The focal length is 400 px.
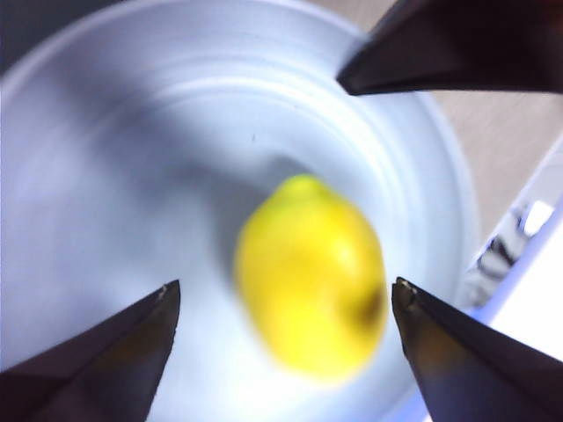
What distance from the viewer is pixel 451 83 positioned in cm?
14.3

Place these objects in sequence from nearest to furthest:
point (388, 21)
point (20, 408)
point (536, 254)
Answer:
point (20, 408), point (388, 21), point (536, 254)

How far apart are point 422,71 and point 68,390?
141mm

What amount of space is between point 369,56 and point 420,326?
0.10 m

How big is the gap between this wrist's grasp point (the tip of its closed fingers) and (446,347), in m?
0.06

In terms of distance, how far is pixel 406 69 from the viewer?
14.8cm

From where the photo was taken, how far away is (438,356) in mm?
94

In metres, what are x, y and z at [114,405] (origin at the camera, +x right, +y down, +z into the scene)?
(-0.035, 0.039, 0.081)

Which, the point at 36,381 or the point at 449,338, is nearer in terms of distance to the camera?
the point at 36,381

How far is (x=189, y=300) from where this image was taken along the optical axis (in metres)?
0.12

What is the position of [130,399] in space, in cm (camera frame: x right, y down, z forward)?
(-3.5, 4.1, 8.8)

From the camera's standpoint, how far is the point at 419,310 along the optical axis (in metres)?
0.11

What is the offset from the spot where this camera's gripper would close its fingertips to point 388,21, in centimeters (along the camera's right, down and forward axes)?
(3.6, -9.5, 1.1)

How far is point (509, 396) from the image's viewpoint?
70mm

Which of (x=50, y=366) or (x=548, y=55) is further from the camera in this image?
(x=548, y=55)

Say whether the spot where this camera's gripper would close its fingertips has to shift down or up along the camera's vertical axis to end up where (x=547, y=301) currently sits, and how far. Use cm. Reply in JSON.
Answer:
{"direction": "down", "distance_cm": 4.4}

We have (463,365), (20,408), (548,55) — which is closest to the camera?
(20,408)

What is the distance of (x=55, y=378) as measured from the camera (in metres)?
0.06

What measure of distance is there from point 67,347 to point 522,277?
1.056 ft

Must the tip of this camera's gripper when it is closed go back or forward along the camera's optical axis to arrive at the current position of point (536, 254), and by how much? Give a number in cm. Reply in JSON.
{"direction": "forward", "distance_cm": 18.1}

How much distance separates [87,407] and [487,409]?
0.08 metres

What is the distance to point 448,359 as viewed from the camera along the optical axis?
9.0 cm

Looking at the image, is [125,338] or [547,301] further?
[547,301]

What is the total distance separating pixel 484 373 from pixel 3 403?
81 millimetres

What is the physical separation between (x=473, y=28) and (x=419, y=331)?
0.09 metres

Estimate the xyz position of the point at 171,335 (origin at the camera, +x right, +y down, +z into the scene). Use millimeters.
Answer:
(-32, 33, 108)

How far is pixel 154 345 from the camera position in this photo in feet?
0.32
